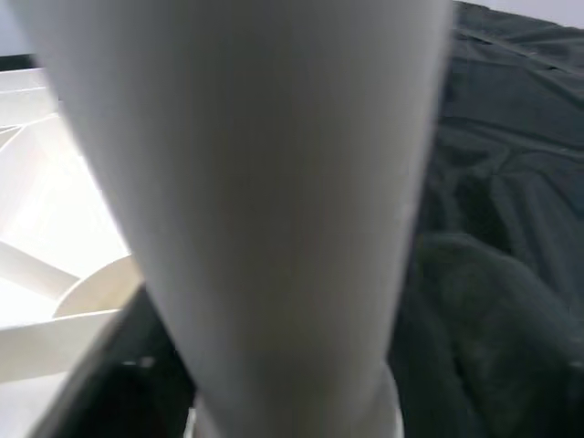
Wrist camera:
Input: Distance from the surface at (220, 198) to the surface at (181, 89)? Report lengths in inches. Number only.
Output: 0.5
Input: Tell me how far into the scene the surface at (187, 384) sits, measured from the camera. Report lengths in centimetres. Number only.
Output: 6.4
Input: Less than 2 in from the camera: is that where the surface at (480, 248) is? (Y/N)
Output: N
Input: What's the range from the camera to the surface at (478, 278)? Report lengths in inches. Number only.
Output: 2.8
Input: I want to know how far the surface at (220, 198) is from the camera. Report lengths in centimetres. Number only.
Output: 4.3
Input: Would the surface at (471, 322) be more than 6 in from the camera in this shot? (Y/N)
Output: N
